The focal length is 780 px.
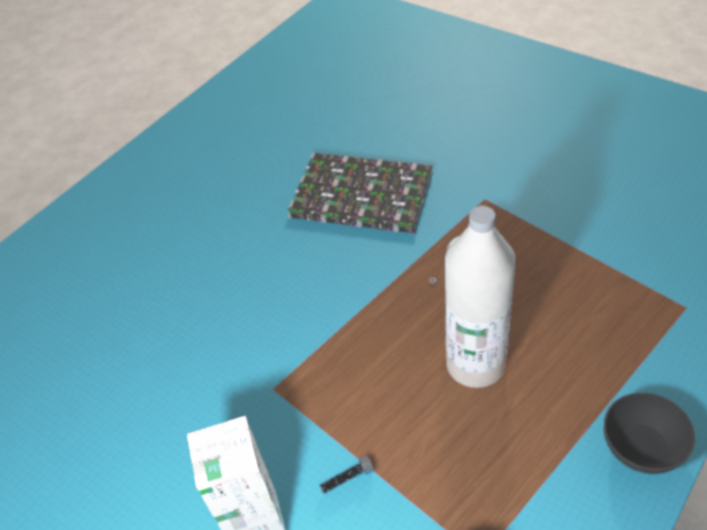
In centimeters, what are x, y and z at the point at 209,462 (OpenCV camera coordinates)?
(-15.8, 21.8, 85.6)

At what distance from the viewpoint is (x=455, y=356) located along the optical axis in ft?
3.570

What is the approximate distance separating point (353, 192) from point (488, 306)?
484 mm

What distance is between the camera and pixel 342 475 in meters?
1.030

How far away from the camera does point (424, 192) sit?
1377 millimetres

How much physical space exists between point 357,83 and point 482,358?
78.3 centimetres

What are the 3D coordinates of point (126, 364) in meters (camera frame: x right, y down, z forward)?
(-0.351, 0.154, 1.213)

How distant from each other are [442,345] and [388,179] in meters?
0.369

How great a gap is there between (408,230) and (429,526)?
525mm

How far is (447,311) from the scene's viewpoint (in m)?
1.042

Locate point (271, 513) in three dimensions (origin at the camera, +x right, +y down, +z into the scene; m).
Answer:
(-0.098, 0.300, 0.933)

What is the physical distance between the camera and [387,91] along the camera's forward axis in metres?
1.609

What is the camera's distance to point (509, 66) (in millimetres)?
1628

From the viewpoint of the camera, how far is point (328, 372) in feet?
3.823

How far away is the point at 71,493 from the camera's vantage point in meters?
1.076

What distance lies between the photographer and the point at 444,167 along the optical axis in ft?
4.729
